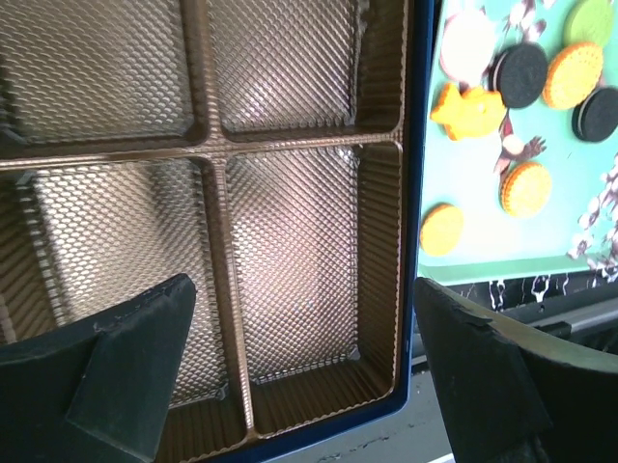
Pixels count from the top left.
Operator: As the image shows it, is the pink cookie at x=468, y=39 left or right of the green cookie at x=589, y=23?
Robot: left
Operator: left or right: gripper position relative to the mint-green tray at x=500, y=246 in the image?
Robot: left
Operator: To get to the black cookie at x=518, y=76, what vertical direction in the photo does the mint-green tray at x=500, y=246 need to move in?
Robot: up
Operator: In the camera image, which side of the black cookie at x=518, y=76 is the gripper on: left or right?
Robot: left
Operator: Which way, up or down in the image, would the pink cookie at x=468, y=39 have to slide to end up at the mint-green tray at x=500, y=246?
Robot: down
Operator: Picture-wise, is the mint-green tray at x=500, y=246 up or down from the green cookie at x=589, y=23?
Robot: down
